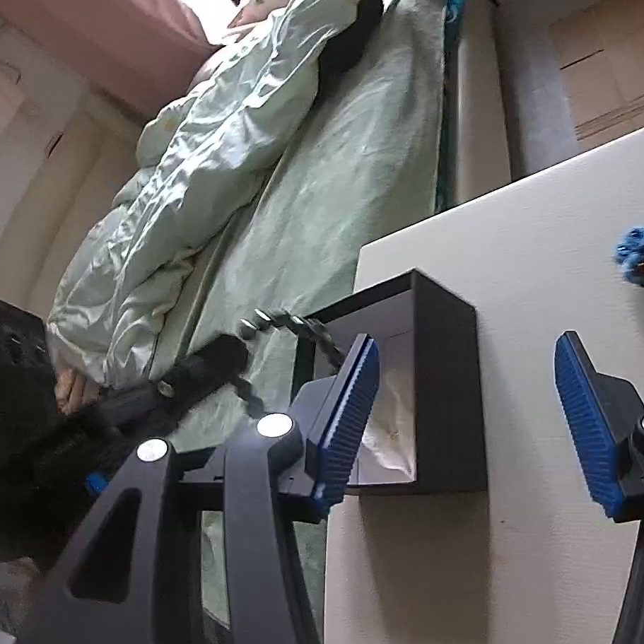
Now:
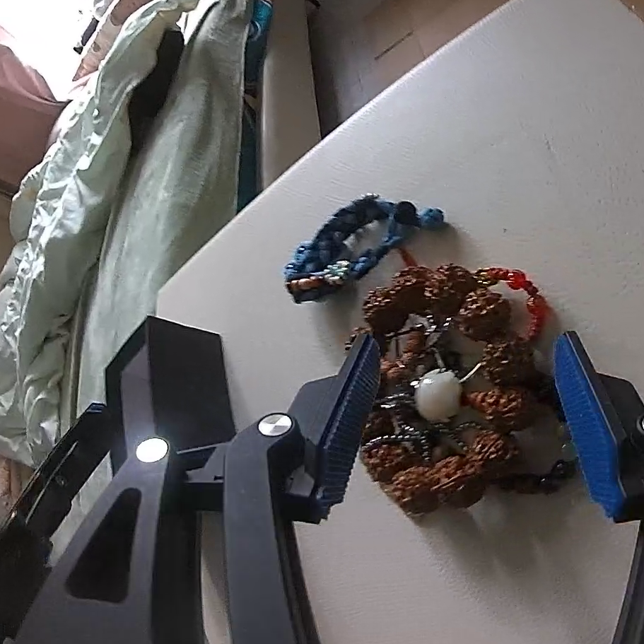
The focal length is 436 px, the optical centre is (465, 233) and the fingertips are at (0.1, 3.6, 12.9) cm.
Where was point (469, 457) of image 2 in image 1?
out of view
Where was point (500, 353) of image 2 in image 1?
out of view
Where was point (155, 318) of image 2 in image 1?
[419, 273]
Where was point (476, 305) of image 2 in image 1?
out of view
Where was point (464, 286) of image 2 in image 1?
out of view
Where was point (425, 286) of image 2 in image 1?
out of view
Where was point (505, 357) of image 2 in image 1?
out of view
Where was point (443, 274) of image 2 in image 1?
out of view
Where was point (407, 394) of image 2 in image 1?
out of view
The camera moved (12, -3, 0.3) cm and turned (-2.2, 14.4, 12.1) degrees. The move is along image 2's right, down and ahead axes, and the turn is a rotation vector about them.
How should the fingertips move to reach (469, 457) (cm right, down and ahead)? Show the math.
In image 1: out of view, so can't triangulate
Depth by eye ≈ 13.8 cm
Right of the camera ≈ 0.2 cm
Down from the camera ≈ 7.9 cm
Offset = (right, down, depth) - fingertips = (0.2, 7.9, 13.8) - (0.1, 3.6, 12.9) = (0.1, 4.3, 0.9) cm
Would closing now pinch that exact spot? no
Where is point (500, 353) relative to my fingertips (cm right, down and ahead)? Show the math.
In image 1: out of view, so can't triangulate
Depth by eye ≈ 14.2 cm
Right of the camera = (x - centre x) * depth / focal length = (500 - 465) * 14.2 / 436 = 1.1 cm
Down from the camera = (y - centre y) * depth / focal length = (353 - 233) * 14.2 / 436 = 3.9 cm
Offset = (right, down, depth) - fingertips = (1.1, 3.9, 14.2) - (0.1, 3.6, 12.9) = (1.0, 0.3, 1.3) cm
Would closing now pinch that exact spot? maybe
